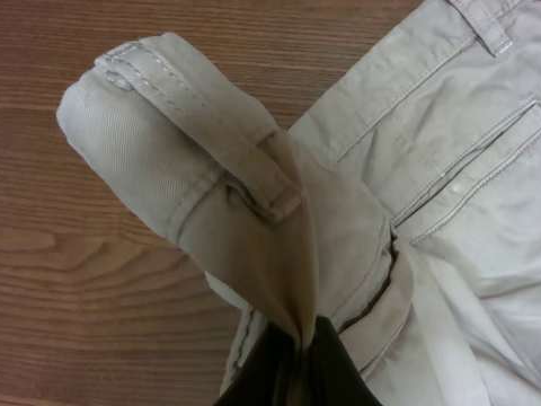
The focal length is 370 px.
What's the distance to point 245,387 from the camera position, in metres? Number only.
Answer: 0.060
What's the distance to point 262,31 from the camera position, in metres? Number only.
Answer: 0.252
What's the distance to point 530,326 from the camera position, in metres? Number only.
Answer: 0.234
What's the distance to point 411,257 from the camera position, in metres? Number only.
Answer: 0.243
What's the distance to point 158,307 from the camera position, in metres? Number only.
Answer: 0.269
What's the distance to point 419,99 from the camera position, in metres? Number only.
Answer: 0.238
